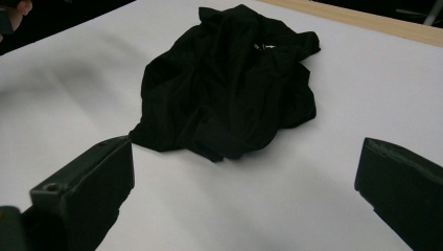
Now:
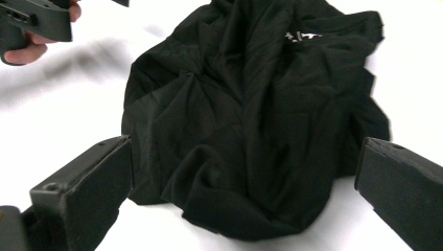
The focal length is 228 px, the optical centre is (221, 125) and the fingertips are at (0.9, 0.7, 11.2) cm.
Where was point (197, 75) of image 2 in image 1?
[196, 70]
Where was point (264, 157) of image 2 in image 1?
[239, 112]
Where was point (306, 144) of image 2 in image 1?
[263, 106]
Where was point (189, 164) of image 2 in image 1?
[194, 118]
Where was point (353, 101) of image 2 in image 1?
[289, 80]
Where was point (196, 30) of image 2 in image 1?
[193, 43]
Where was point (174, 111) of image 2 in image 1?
[182, 91]
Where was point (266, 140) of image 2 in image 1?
[240, 103]
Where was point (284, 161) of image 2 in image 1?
[251, 116]
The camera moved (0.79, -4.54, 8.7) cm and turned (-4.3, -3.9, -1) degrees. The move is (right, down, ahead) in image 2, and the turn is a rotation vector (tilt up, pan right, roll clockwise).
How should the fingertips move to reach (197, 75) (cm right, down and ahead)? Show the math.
Match in image 1: (196, 70)
Lens distortion: small
With the camera's turn undone = (196, 70) rotated by (4.3, 3.9, 1) degrees = (212, 52)
Disparity in y = 52 - 75 = -23 px
Pixels from centre = 52 - 125 = -73 px
Depth = (focal length * move down - pixels from centre * move ahead) / disparity = (228 * (-4.54) - (-73) * 8.7) / (-23) = (-1035.12 - (-635.1)) / (-23) = -400.02 / (-23) = 17.4 cm
Right of the camera = (x - centre x) * depth / focal length = (197 - 221) * 17.4 / 228 = -1.8 cm
Down from the camera = (y - centre y) * depth / focal length = (75 - 125) * 17.4 / 228 = -3.8 cm
Offset = (right, down, depth) - fingertips = (-1.8, -3.8, 17.4) - (0.9, 0.7, 11.2) = (-2.7, -4.5, 6.2) cm
Would the fingertips close on that exact spot? no
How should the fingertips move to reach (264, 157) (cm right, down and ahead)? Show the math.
Match in image 1: (239, 112)
Lens distortion: small
With the camera's turn undone = (239, 112) rotated by (4.3, 3.9, 1) degrees = (255, 95)
Disparity in y = 95 - 157 = -62 px
Pixels from centre = 95 - 125 = -30 px
Depth = (focal length * move down - pixels from centre * move ahead) / disparity = (228 * (-4.54) - (-30) * 8.7) / (-62) = (-1035.12 - (-261)) / (-62) = -774.12 / (-62) = 12.5 cm
Right of the camera = (x - centre x) * depth / focal length = (264 - 221) * 12.5 / 228 = 2.4 cm
Down from the camera = (y - centre y) * depth / focal length = (157 - 125) * 12.5 / 228 = 1.8 cm
Offset = (right, down, depth) - fingertips = (2.4, 1.8, 12.5) - (0.9, 0.7, 11.2) = (1.5, 1.1, 1.3) cm
Would the fingertips close on that exact spot? maybe
